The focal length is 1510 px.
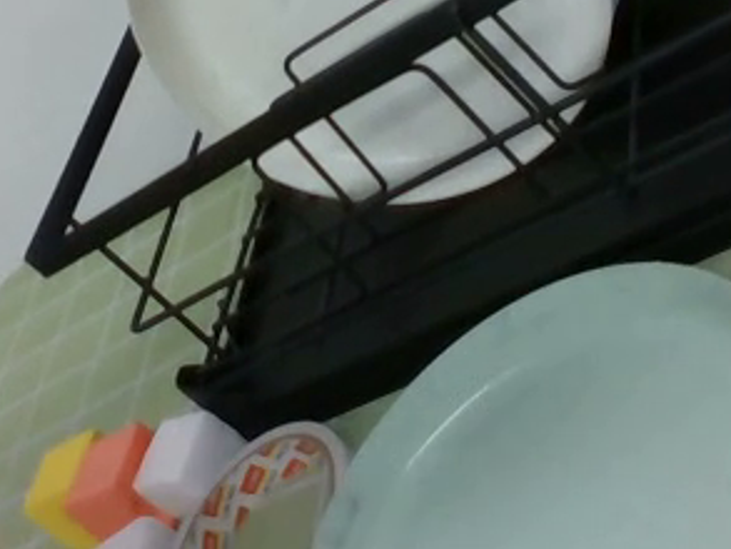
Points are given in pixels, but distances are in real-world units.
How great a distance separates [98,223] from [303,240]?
11.9cm

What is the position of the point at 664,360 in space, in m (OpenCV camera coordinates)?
(0.090, 0.026, 0.463)

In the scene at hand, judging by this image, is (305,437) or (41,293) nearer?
(305,437)

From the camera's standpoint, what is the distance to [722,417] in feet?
1.43

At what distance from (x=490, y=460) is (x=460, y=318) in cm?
6.5

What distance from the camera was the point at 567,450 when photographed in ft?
1.54

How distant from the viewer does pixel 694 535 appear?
16.51 inches

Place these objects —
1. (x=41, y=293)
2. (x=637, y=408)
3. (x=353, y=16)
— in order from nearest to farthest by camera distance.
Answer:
(x=637, y=408) → (x=353, y=16) → (x=41, y=293)

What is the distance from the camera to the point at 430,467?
510 millimetres

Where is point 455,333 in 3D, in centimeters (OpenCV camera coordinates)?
(3.2, 2.1, 54.4)

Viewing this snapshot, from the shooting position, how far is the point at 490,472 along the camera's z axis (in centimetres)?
48.8

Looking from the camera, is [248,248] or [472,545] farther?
[248,248]

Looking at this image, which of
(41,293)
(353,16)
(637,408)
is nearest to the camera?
(637,408)

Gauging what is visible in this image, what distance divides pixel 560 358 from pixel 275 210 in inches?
8.76

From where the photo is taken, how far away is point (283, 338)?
596 millimetres

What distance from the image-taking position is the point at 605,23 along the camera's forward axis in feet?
1.74

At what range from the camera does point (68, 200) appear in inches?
23.00

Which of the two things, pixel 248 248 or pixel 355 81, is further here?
pixel 248 248

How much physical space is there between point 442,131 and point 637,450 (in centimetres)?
16.4

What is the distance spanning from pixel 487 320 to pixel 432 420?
4.3 centimetres

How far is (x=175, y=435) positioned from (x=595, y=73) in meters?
0.22

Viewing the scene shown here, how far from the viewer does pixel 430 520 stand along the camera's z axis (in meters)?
0.49

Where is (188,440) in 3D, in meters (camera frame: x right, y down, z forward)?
(-0.070, 0.065, 0.597)
